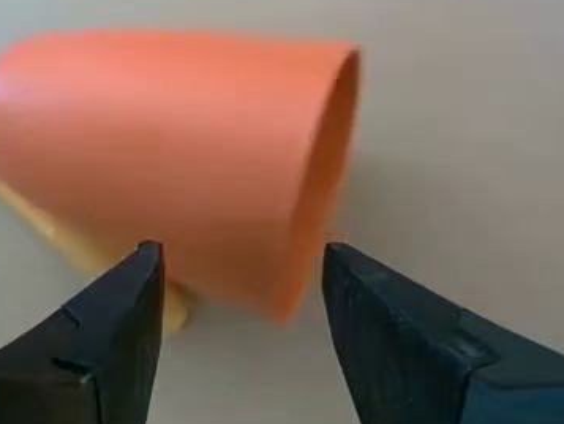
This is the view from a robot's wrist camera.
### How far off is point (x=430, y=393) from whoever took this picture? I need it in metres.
0.072

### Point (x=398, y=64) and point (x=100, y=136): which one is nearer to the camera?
point (x=100, y=136)

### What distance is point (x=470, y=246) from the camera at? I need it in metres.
0.186

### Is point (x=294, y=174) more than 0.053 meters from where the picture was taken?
Yep

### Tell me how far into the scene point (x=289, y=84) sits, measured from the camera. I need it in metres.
0.115

